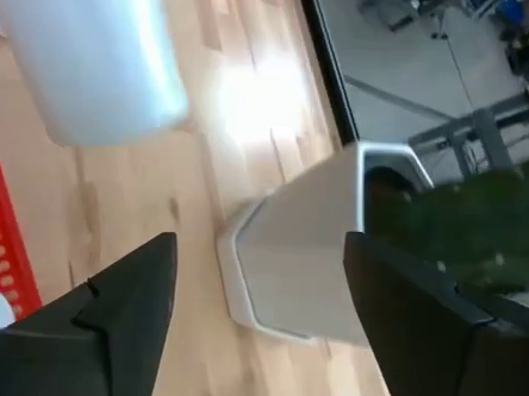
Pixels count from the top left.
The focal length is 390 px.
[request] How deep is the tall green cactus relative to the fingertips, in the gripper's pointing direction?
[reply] 7.8 cm.
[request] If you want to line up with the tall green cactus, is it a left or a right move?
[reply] Right.
